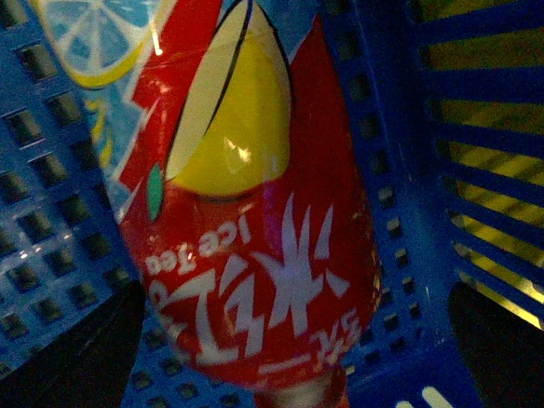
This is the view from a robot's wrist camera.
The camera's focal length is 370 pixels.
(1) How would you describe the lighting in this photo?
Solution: Dim, with some glare
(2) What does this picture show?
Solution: A bottle with a red, blue and yellow iced tea label lies upside down in a blue plastic basket, with dark gripper fingers at the lower edges.
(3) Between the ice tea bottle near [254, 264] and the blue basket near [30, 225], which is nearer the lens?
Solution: That's the ice tea bottle.
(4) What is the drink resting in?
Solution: It is resting in a blue plastic basket with rows of holes.
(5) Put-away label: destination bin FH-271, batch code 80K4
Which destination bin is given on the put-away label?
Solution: FH-271
